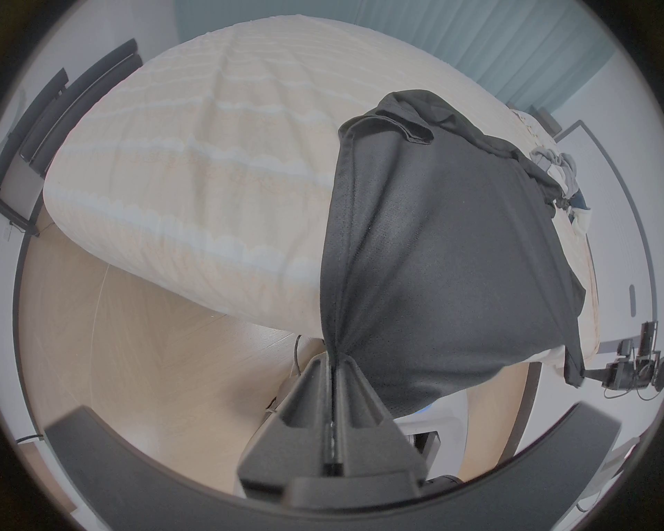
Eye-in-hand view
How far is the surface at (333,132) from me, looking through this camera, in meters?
0.151 m
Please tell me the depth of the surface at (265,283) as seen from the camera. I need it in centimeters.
11.4 cm
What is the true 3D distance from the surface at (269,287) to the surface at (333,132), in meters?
0.155 m
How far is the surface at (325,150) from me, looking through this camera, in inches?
5.6 in
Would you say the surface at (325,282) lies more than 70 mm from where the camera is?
Yes
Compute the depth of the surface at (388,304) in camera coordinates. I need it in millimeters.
118 mm
